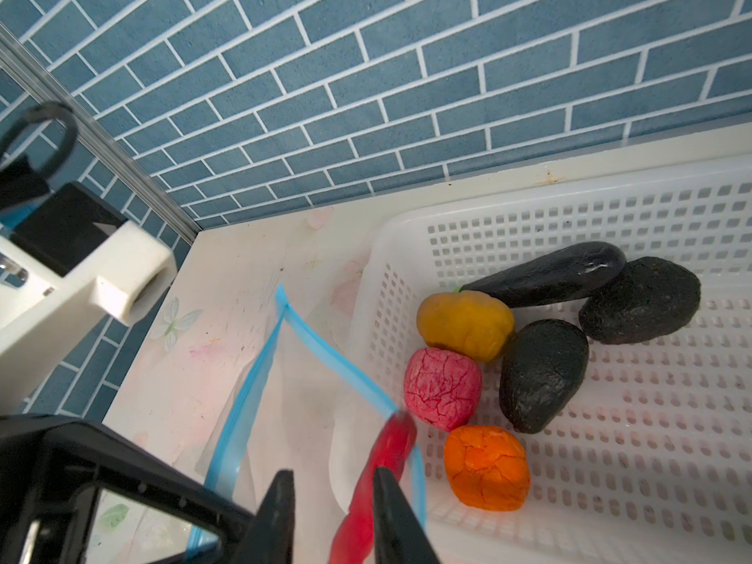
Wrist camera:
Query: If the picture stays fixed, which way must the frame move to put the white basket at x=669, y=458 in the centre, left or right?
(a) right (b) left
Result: (a) right
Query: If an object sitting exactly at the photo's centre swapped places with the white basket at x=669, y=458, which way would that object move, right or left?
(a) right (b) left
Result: (a) right
